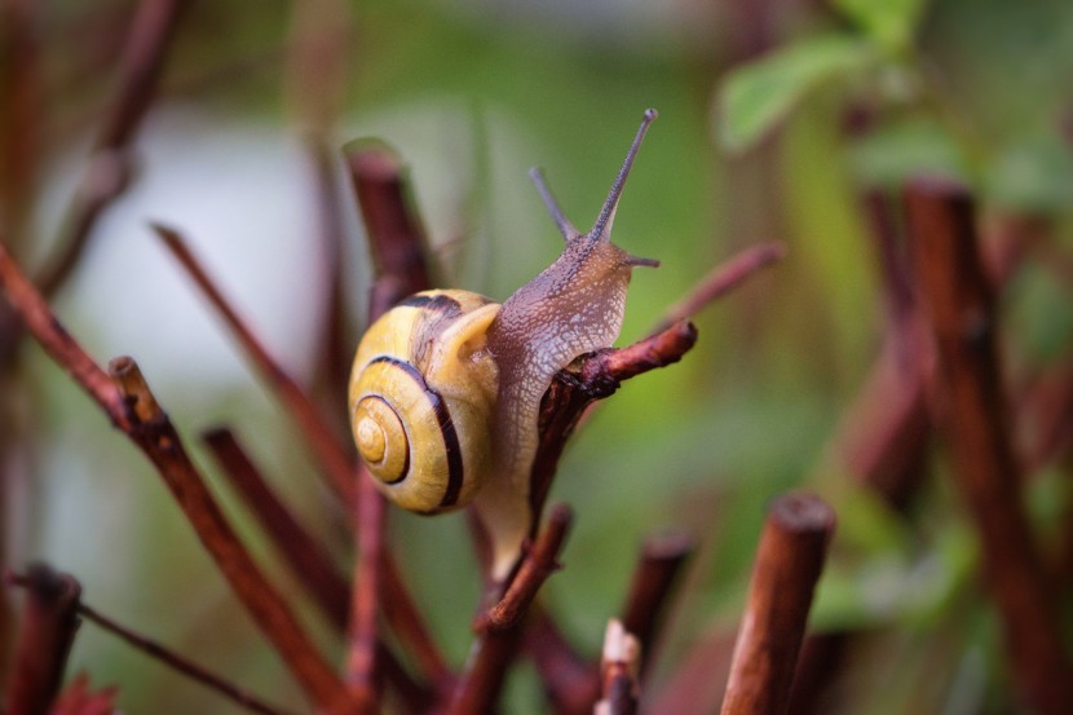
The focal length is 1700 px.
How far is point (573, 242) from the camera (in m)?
0.15
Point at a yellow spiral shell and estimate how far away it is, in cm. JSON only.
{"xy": [427, 400], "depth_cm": 14.8}
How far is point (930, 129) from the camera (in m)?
0.22
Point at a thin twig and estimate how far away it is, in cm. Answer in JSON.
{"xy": [321, 448], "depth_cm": 17.0}
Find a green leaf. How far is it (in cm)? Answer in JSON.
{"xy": [782, 84], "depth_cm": 19.0}
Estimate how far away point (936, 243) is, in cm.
17.8
